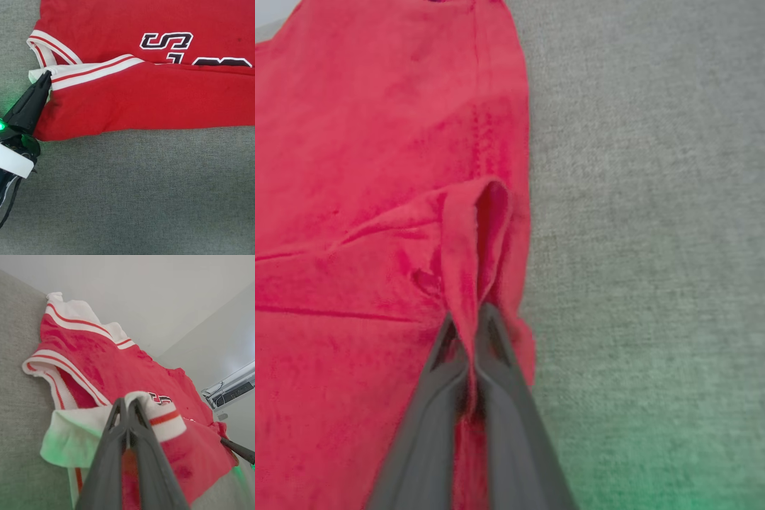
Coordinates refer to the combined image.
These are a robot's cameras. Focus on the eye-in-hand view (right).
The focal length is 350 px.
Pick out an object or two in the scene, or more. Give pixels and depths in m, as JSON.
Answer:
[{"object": "garment", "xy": [259, 213], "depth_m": 0.122}]

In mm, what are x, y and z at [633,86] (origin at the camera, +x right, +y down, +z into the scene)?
(45, -62, 133)

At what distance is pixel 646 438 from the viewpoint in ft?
0.287

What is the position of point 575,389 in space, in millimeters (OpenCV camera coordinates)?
(17, 35, 93)

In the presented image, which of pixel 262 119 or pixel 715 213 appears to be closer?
pixel 715 213

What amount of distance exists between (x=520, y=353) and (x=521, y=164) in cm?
6.2

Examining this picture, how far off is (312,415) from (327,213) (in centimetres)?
6.7

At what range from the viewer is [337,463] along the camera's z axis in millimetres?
86

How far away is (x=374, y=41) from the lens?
0.495 ft

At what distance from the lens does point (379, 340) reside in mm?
98

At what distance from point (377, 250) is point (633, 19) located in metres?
0.137

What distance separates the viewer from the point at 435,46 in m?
0.147

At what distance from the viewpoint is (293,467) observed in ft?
0.286

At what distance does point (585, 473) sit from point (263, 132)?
175mm

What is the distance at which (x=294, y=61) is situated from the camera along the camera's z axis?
15.7 centimetres

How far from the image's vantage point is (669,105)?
0.127 m
